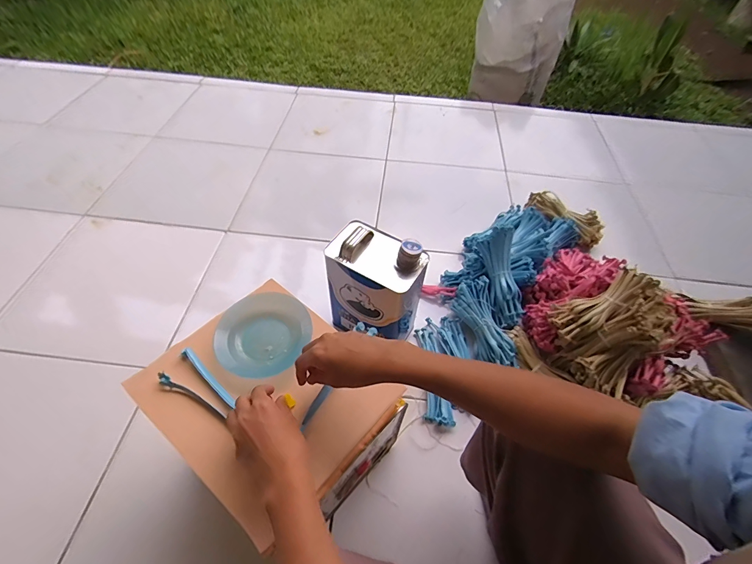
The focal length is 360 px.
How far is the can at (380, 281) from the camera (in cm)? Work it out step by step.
Edge pixels: (379, 230), (379, 336)
Physical span ≈ 21.0 cm
Span in pixels = 336 - 230 = 106 px
Distance = focal length · physical span / span in pixels = 360 · 21.0 / 106 = 71.3 cm
